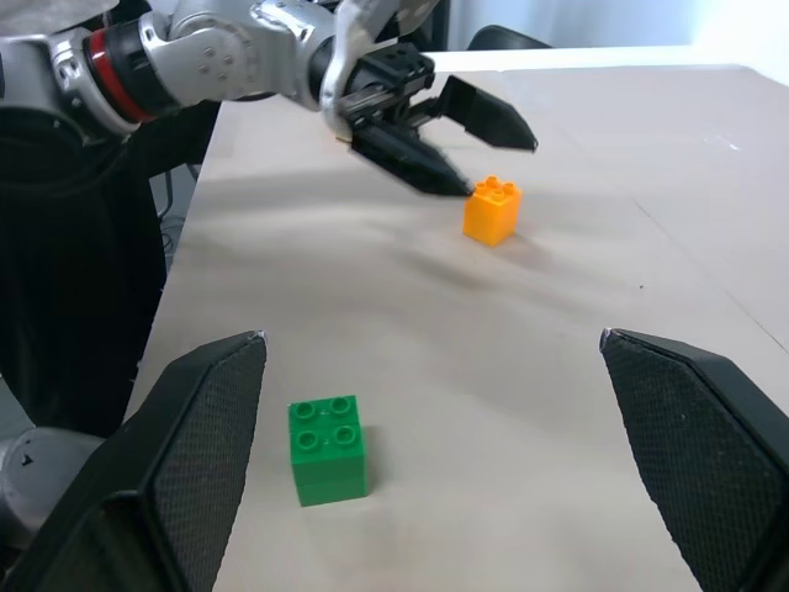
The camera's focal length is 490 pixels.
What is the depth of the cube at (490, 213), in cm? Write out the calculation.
Real size: about 4.8 cm
Edge pixels: (483, 245), (498, 178)
Size in pixels = sqrt((498 - 483)^2 + (245 - 178)^2) = 69 px
Distance from the camera = focal length * real size / size in pixels = 490 * 4.8 / 69 = 34.1 cm
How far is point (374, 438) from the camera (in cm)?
23.9
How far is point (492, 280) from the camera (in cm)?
33.0
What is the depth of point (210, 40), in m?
0.277
